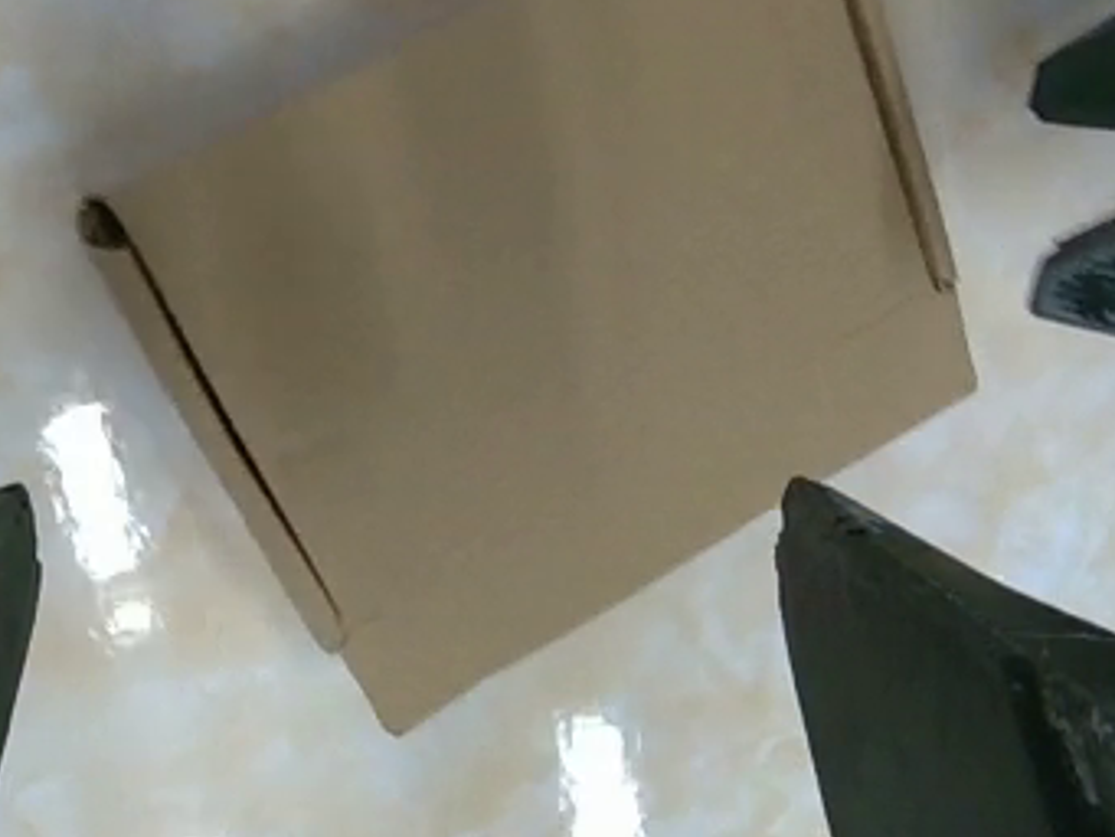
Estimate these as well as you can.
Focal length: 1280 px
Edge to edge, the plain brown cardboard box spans 0.131 meters.
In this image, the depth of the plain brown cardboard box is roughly 0.206 meters.
